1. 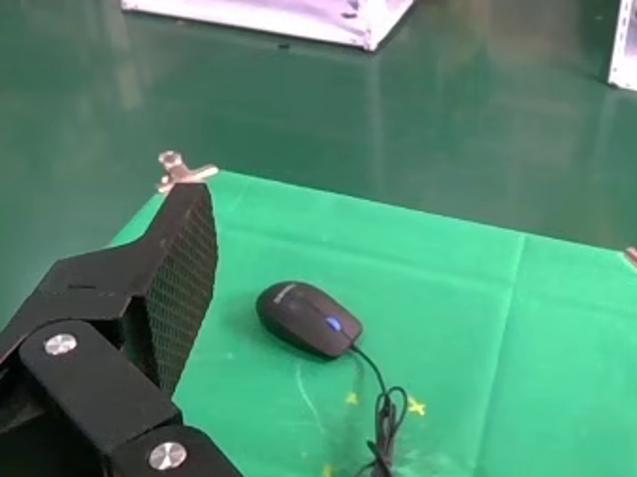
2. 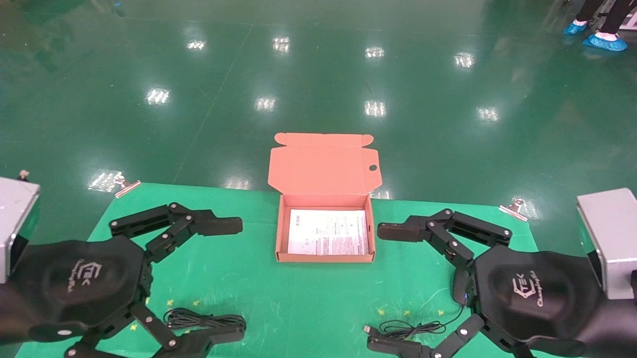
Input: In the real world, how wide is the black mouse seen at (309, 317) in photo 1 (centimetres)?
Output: 5.7 cm
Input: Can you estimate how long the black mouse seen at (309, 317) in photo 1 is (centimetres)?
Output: 10.0 cm
